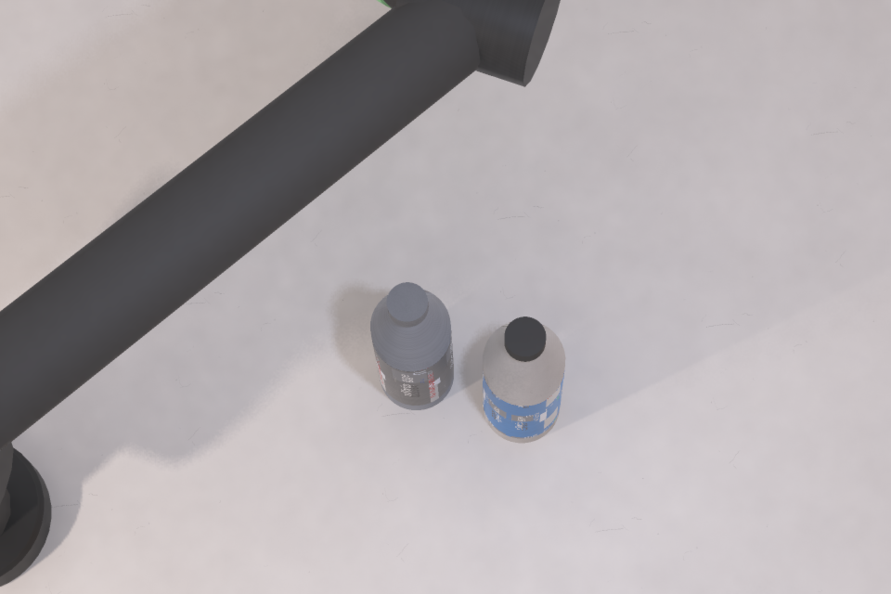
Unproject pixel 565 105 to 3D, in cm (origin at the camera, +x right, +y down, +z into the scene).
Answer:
(10.2, -16.3, 164.9)

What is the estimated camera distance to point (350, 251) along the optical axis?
5.288 ft

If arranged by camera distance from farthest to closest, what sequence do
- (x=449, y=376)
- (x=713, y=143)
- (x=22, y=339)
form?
(x=713, y=143)
(x=449, y=376)
(x=22, y=339)

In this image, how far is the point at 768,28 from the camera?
166.8cm

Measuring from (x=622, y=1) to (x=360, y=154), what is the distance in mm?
438

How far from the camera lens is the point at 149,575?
5.020 feet

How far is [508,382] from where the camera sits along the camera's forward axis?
142.3 centimetres

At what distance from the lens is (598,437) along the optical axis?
1.56 metres

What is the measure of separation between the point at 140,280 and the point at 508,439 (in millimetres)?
407

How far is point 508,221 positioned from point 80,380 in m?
0.48

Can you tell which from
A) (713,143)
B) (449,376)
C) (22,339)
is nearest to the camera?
(22,339)

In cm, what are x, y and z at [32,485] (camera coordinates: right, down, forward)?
(-32.3, 14.8, 151.9)

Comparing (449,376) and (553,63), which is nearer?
(449,376)

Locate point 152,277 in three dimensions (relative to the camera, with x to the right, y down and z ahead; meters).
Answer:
(-0.190, -0.012, 1.259)

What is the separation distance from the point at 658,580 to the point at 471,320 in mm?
260

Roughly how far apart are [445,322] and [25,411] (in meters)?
0.34

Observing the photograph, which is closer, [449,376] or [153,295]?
[153,295]

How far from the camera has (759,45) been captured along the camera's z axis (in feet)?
5.46

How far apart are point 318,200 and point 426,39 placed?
1.059 feet

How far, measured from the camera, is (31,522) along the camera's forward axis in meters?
1.51

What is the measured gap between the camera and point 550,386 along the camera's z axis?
1431 mm

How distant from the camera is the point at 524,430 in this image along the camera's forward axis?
151.7cm
